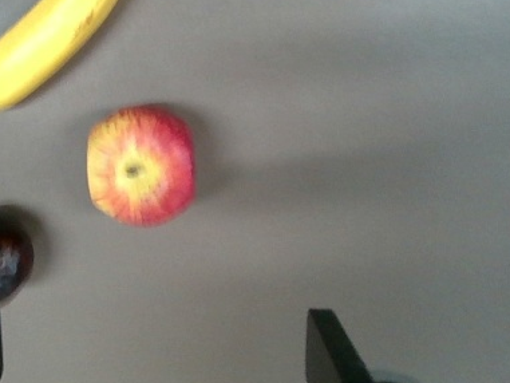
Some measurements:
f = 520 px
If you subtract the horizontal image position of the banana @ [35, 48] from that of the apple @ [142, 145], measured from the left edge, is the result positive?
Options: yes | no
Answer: yes
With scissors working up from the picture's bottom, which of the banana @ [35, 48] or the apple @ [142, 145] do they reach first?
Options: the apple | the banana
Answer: the apple
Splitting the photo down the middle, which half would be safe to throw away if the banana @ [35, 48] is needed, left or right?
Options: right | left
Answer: right
